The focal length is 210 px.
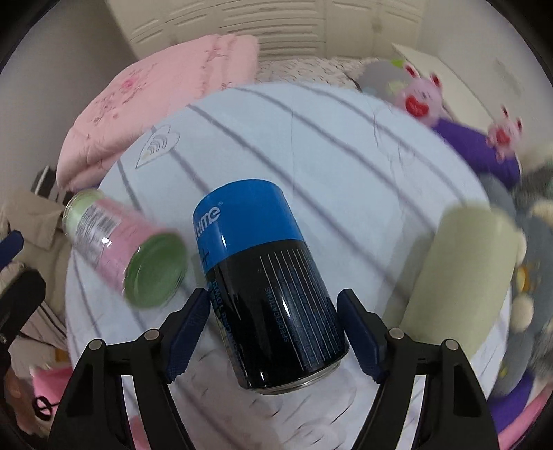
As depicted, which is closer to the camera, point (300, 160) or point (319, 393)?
point (319, 393)

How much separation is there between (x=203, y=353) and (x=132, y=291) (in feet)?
0.238

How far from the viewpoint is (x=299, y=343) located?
0.288ft

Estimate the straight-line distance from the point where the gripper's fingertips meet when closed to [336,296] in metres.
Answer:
0.049

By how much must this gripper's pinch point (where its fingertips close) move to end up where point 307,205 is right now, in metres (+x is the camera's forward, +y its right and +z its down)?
(0.043, 0.028, -0.062)

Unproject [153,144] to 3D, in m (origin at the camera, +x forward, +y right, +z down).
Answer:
(0.224, -0.151, -0.119)

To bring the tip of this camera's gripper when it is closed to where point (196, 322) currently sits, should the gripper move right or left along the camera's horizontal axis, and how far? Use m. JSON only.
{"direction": "left", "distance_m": 0.039}

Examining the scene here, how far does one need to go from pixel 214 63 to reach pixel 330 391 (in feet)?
3.423

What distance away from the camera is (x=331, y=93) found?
218 millimetres

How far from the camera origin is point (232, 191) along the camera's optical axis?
118 millimetres

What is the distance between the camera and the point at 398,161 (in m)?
0.176

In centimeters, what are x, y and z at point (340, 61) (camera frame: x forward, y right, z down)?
(91.9, 41.5, -106.8)

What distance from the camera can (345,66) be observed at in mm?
886

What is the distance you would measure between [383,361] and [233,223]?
0.096 m

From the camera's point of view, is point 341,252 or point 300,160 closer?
point 341,252

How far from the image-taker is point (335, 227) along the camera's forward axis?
0.163 meters

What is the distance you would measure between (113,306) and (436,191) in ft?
1.114

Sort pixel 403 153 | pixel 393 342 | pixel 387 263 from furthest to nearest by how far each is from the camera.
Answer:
pixel 403 153 > pixel 387 263 > pixel 393 342

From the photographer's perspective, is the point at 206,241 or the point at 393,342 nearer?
the point at 393,342

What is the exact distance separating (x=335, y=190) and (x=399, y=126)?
130 mm

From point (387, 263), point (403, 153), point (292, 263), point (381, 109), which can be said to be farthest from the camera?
point (381, 109)

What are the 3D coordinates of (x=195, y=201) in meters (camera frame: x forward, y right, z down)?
(0.187, -0.071, -0.033)

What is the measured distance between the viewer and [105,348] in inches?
2.44

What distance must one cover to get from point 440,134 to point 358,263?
0.464m

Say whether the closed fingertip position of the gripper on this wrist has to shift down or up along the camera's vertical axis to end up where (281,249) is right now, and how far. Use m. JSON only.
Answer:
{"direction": "up", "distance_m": 0.031}

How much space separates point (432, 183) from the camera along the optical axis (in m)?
0.163

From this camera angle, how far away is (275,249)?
0.107 meters
